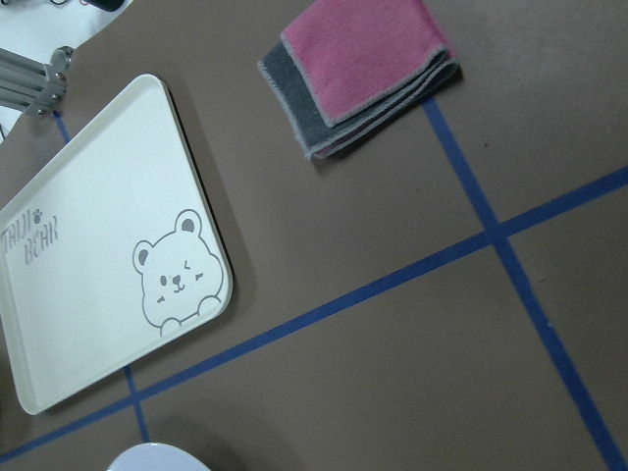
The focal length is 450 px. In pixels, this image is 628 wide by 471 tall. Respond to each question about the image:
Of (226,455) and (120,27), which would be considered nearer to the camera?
(226,455)

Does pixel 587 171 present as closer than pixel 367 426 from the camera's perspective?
Yes

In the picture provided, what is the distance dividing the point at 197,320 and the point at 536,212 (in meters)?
0.297

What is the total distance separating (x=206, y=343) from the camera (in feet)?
1.415

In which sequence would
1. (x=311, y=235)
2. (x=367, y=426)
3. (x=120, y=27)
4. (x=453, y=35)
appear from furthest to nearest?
(x=120, y=27)
(x=311, y=235)
(x=367, y=426)
(x=453, y=35)

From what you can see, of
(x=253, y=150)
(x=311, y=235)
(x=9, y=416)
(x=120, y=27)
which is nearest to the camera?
(x=311, y=235)

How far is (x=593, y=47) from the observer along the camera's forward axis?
0.270m

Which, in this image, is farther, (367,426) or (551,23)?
(367,426)

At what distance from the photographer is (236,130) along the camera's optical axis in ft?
1.387

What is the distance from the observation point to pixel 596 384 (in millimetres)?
263

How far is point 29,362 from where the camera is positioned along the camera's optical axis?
22.10 inches

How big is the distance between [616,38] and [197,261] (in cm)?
35.7

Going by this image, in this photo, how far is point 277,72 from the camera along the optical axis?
375 mm

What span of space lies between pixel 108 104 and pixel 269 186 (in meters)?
0.251

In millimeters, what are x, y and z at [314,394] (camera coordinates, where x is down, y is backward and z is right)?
(131, -369, 0)

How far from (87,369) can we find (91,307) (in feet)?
0.227

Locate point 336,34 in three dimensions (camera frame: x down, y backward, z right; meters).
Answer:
(-0.151, -0.342, 0.017)

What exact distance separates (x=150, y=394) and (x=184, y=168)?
0.238 m

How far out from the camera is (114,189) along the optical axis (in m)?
0.493

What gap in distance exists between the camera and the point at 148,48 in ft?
1.609

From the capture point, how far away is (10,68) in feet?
1.649

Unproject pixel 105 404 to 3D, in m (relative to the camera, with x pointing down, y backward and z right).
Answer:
(0.191, -0.504, -0.233)

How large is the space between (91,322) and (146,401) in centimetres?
11.2
